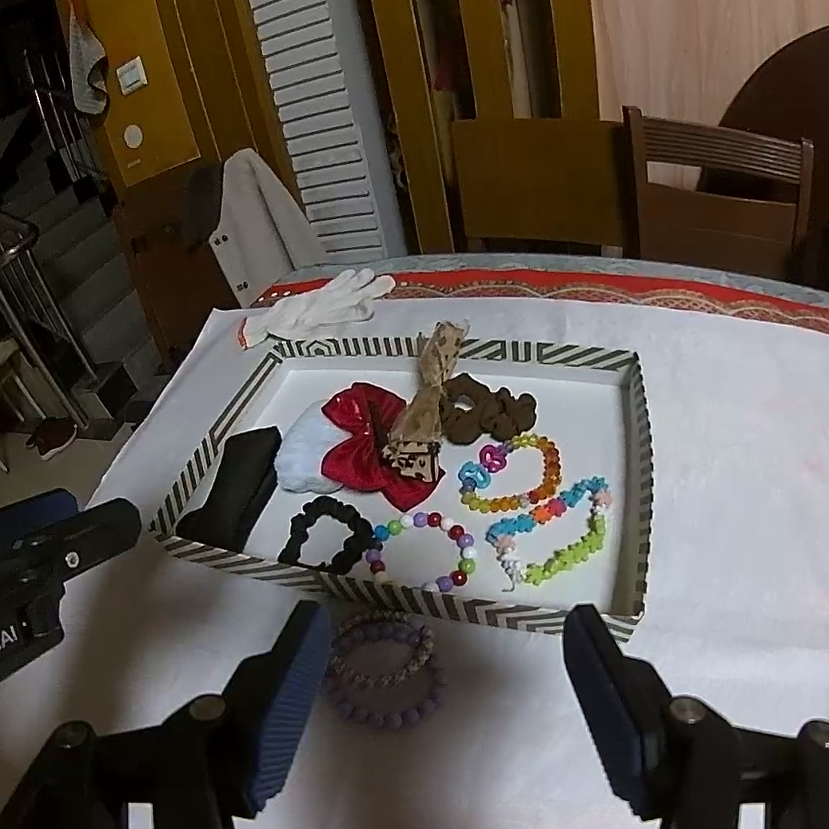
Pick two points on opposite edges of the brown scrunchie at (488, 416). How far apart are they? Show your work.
Physical span ≈ 7.1 cm
Edge pixels: (441, 409), (536, 409)
Span in pixels = 536 - 441 = 95 px
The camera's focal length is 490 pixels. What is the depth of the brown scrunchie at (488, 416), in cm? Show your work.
Distance from the camera = focal length * physical span / span in pixels = 490 * 7.1 / 95 = 36.6 cm
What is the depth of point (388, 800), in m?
0.212
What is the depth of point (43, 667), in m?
0.280
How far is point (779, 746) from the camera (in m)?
0.064
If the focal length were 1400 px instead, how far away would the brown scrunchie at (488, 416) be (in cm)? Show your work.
Distance from the camera = focal length * physical span / span in pixels = 1400 * 7.1 / 95 = 104.6 cm
